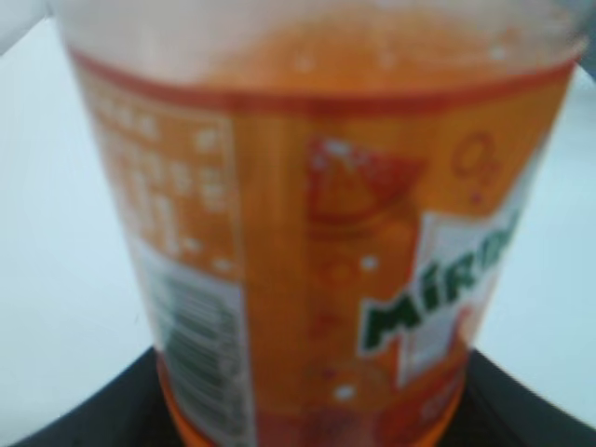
Depth of point (561, 264) from the viewer?
Answer: 26.0 cm or so.
What's the camera depth reading for point (53, 163)?
Answer: Around 32.4 cm.
Work out how far point (561, 264) is from point (53, 267).
Answer: roughly 28.2 cm
What's the camera's distance to point (53, 267)?
Answer: I'd estimate 25.3 cm.
Of point (545, 236) and point (35, 317), which is a longer way from the camera?
Answer: It's point (545, 236).
Work out how far point (43, 389) is from the camera's viewpoint.
Answer: Depth: 20.1 cm.
